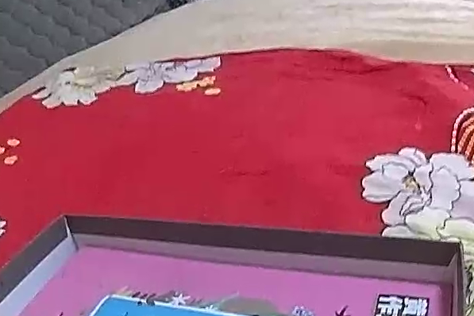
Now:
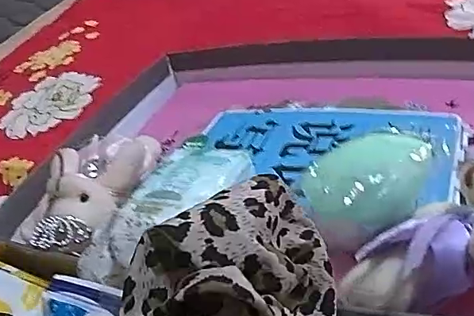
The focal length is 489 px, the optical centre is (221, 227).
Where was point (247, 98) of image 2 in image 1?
[136, 281]
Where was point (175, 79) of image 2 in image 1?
[73, 242]
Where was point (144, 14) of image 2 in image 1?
[63, 140]
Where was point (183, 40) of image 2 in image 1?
[91, 189]
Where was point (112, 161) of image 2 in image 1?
out of view
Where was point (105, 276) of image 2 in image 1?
out of view
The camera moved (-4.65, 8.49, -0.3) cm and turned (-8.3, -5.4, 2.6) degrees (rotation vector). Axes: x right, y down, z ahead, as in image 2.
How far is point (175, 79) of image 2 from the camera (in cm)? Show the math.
In image 1: (73, 242)
Lens distortion: too large to triangulate
Depth by eye ~ 40.2 cm
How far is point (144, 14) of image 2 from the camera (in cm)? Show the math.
In image 1: (63, 140)
Lens distortion: too large to triangulate
Depth by eye ~ 54.5 cm
